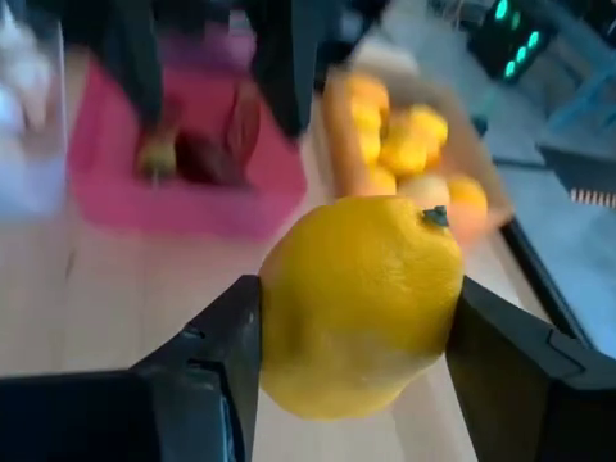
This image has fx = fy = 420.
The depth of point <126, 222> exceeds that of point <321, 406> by two hundred forty millimetres.
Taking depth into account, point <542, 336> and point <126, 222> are three hundred thirty millimetres apart.
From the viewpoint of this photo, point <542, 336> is seventy-three millimetres away.
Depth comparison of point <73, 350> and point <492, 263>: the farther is point <492, 263>.
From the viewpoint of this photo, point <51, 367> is two hundred seventy-three millimetres away.
